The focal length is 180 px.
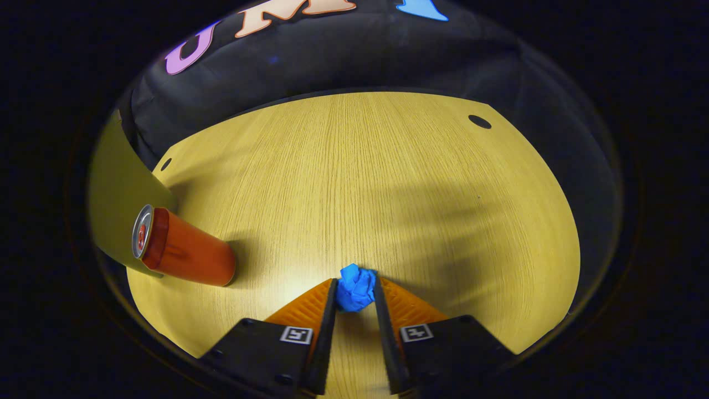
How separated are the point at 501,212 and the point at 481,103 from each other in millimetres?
445

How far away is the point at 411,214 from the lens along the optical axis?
18.6 cm

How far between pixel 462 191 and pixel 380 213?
11.2 centimetres

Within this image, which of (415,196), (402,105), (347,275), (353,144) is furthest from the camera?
(402,105)

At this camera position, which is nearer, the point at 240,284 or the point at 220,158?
the point at 240,284

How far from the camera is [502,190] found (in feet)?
0.63

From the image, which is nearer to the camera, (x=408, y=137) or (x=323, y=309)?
(x=323, y=309)

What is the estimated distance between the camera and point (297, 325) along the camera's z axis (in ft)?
0.27

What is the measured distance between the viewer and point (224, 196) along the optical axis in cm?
21.9

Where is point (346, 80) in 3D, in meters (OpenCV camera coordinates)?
(-0.015, -0.481, 0.417)

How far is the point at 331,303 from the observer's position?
0.363 feet

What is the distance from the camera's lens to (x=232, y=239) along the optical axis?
0.608ft

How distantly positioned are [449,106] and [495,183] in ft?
0.85

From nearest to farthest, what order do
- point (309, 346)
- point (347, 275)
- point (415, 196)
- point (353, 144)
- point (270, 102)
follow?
1. point (309, 346)
2. point (347, 275)
3. point (415, 196)
4. point (353, 144)
5. point (270, 102)

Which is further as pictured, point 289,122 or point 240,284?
point 289,122

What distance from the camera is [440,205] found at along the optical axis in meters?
0.19

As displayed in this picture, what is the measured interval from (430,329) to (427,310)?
0.03 m

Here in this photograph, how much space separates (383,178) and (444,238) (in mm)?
104

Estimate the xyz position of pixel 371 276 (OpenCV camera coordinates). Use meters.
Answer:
(0.017, 0.057, 0.146)

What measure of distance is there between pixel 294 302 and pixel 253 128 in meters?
0.38

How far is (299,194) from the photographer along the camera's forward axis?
0.683ft

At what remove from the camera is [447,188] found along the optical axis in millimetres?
199

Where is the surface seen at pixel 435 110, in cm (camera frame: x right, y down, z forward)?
(17.7, -25.3, 29.4)
